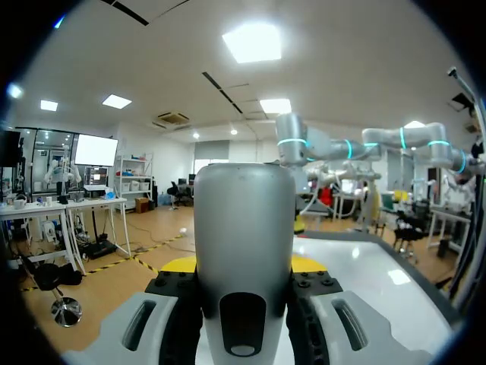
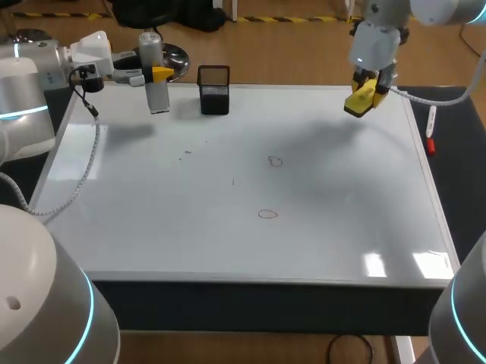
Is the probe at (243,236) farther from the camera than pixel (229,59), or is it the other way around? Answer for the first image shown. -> pixel (229,59)
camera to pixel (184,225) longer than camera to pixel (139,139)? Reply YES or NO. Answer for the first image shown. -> NO
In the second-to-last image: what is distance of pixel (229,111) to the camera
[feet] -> 11.2 feet
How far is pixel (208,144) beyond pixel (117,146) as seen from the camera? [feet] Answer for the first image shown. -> 7.1 feet
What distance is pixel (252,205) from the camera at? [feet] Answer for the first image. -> 0.2 feet
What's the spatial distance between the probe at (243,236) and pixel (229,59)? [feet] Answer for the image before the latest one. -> 7.8 feet
